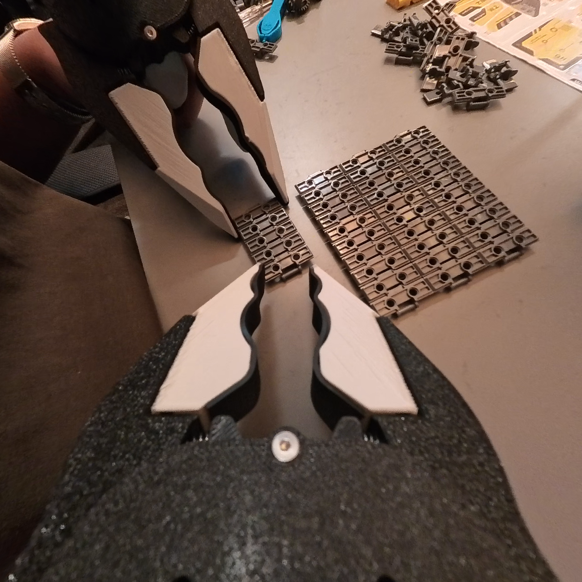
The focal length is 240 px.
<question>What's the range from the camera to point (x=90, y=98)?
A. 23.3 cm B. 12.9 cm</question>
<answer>B.</answer>
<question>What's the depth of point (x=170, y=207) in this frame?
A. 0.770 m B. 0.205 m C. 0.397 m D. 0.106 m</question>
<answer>B.</answer>
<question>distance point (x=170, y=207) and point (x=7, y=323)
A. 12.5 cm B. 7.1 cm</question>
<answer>A.</answer>
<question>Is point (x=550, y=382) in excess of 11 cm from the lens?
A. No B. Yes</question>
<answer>B.</answer>
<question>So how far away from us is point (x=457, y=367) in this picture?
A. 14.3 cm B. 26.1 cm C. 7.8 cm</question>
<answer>A.</answer>
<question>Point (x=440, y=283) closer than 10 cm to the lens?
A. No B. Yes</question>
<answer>A.</answer>
